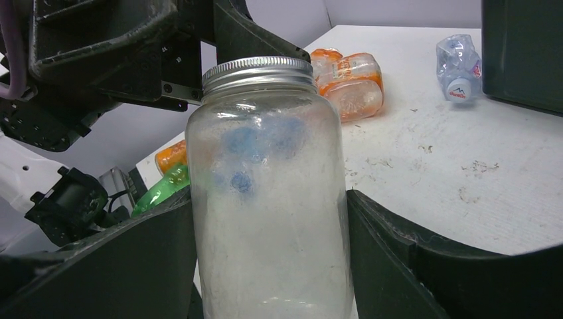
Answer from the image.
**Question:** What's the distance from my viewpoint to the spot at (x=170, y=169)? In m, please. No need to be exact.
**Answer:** 0.50 m.

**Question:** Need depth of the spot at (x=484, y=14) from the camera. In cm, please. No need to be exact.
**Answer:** 35 cm.

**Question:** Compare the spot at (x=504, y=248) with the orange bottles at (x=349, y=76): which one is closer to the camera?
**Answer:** The spot at (x=504, y=248).

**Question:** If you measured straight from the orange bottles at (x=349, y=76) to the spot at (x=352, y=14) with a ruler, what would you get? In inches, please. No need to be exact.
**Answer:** 17 in.

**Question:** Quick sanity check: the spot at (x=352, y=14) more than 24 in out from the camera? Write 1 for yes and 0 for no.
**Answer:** 1

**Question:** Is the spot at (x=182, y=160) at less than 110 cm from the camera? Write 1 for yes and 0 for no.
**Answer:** 1

